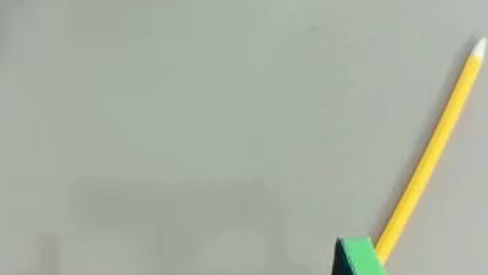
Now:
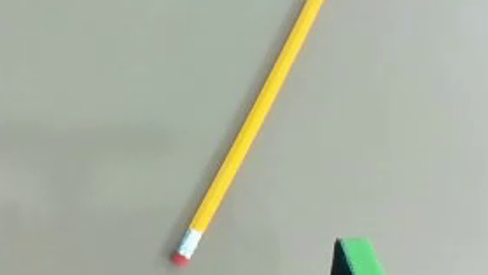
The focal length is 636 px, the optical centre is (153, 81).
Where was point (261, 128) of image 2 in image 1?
[402, 230]
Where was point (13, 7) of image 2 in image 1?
[157, 106]
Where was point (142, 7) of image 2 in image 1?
[288, 108]
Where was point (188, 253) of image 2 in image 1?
out of view
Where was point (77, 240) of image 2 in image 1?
out of view
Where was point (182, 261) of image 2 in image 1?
out of view
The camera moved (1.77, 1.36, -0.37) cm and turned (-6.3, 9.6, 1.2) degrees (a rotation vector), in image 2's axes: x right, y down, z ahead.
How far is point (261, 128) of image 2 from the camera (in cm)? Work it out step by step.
In image 1: (402, 230)
Lens distortion: too large to triangulate
Estimated depth ≈ 30.4 cm
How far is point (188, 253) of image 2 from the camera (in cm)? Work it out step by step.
In image 1: out of view, so can't triangulate
Estimated depth ≈ 28.2 cm
